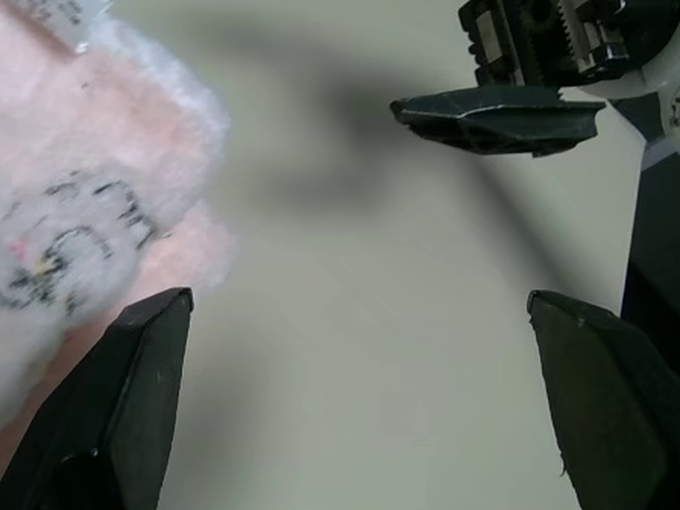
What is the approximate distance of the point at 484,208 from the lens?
0.345m

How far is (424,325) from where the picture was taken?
265 millimetres

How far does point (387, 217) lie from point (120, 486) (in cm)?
21.8

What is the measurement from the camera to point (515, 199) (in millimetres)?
372

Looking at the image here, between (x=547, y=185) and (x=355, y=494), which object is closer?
(x=355, y=494)

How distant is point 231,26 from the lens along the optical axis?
0.284m

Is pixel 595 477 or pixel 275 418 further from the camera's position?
pixel 275 418

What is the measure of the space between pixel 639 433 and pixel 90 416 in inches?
2.94

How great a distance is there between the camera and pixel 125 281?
14.2cm

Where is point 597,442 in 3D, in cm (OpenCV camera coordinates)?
(3.9, 2.9, 9.4)

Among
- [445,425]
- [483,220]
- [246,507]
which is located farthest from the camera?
[483,220]

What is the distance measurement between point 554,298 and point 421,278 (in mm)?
162

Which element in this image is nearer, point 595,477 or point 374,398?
point 595,477

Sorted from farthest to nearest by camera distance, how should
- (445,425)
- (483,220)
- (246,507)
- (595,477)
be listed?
1. (483,220)
2. (445,425)
3. (246,507)
4. (595,477)

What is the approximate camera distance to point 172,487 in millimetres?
168

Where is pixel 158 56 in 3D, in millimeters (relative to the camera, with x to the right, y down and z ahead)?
(-49, -54, 159)

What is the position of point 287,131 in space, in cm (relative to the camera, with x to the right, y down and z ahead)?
(-2.4, -5.6, 27.3)

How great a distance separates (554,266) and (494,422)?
0.433 ft

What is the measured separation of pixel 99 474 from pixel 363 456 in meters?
0.147

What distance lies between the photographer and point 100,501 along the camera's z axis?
80 mm

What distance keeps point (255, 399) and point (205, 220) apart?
0.203ft

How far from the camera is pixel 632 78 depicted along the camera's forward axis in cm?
22.4

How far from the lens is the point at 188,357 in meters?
0.190
